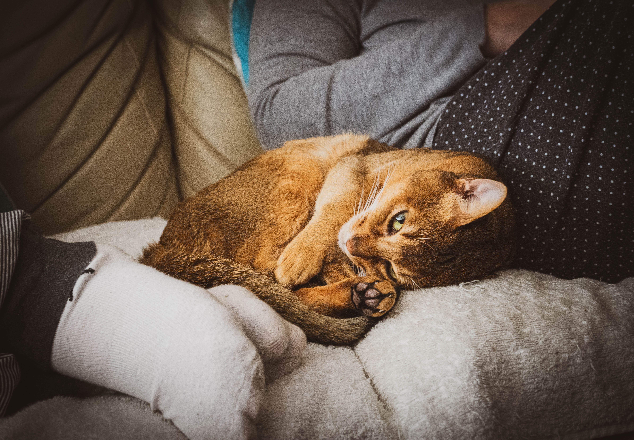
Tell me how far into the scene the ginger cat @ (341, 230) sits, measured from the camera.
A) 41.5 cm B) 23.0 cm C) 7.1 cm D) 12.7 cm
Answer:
A) 41.5 cm
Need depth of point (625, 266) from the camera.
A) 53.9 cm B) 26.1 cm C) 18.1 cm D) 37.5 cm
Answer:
D) 37.5 cm
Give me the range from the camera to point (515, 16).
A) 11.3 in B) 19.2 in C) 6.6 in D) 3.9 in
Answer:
B) 19.2 in
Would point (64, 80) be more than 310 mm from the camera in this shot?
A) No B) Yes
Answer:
B) Yes
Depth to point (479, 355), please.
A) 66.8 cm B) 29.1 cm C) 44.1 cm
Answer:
B) 29.1 cm
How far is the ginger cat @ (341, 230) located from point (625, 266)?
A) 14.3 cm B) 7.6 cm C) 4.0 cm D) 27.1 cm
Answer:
D) 27.1 cm
